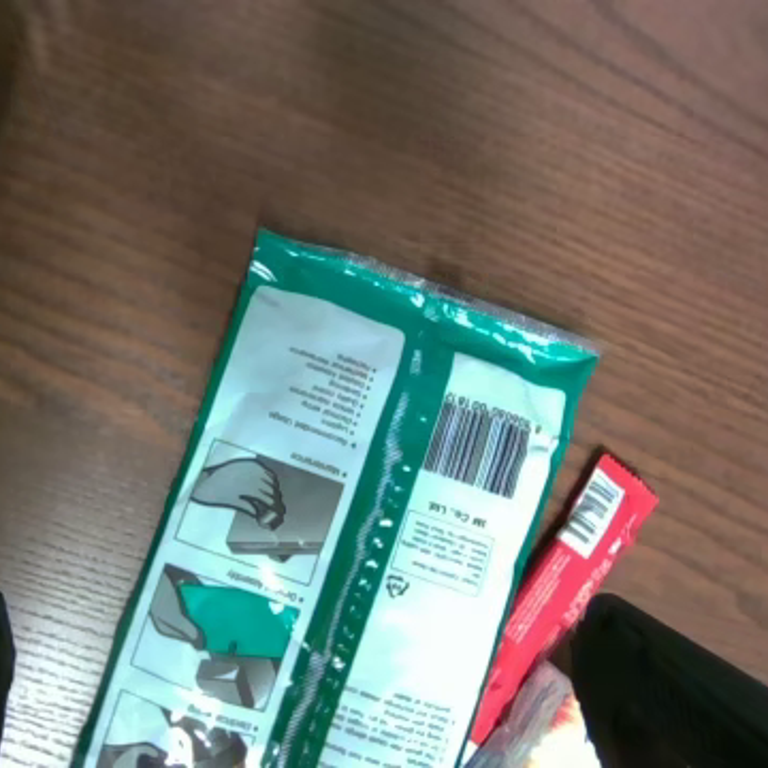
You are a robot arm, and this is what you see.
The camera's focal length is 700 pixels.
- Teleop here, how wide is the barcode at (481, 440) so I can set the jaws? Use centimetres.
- In reality, the barcode at (481, 440) is 3.5 cm wide.
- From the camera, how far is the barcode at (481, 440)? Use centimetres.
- Along the camera's viewing axis, the barcode at (481, 440) is 26.0 cm out.
